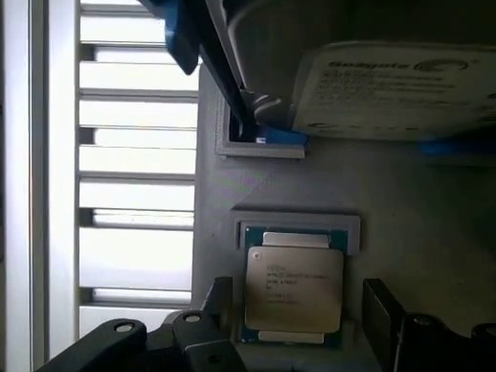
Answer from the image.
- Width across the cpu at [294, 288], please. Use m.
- Just about 0.043 metres.
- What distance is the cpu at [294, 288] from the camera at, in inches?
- Close to 6.4 inches.
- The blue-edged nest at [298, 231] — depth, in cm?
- Looks like 16.6 centimetres.
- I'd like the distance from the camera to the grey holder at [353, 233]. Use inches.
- Roughly 6.5 inches from the viewpoint.
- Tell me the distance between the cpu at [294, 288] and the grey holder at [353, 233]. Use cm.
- Somewhere around 3.5 centimetres.
